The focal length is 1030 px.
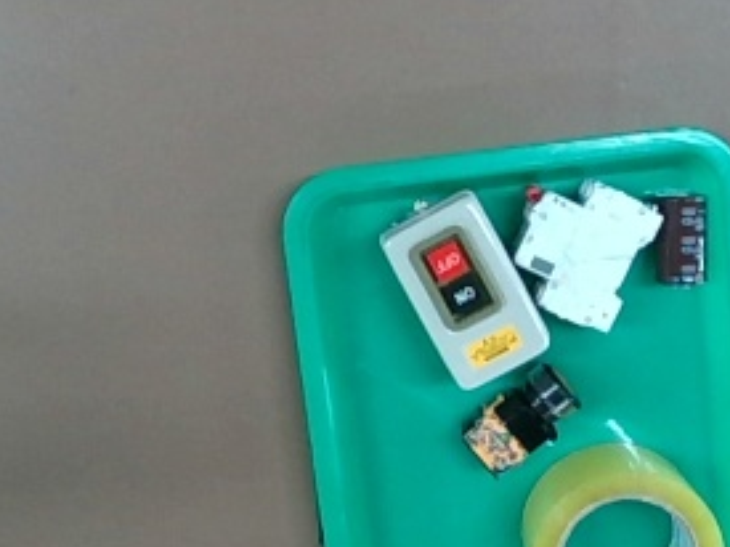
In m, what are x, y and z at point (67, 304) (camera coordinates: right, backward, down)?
(-0.175, -0.615, 0.017)

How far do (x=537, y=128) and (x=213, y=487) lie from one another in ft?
0.95

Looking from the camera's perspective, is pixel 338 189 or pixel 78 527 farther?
pixel 78 527

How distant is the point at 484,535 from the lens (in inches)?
24.92

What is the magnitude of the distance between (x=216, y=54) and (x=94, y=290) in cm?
15.6

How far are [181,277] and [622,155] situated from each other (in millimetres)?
265

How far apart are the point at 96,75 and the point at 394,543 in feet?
1.08

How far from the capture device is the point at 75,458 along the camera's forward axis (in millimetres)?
631

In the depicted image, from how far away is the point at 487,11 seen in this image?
0.58m

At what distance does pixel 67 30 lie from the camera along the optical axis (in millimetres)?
588

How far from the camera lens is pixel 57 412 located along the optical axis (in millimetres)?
627

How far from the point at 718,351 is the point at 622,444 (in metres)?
0.08

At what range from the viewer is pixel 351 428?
61.3 centimetres

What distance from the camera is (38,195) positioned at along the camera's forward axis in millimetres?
605

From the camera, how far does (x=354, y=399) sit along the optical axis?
0.61 m

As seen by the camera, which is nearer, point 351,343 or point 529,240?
point 529,240

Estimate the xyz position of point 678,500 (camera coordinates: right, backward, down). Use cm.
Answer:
(17.5, -57.3, 12.6)

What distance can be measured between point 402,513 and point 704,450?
0.614ft

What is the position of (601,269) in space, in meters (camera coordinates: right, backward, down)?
(0.132, -0.570, -0.003)

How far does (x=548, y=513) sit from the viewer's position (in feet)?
1.91

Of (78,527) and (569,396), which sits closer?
(569,396)
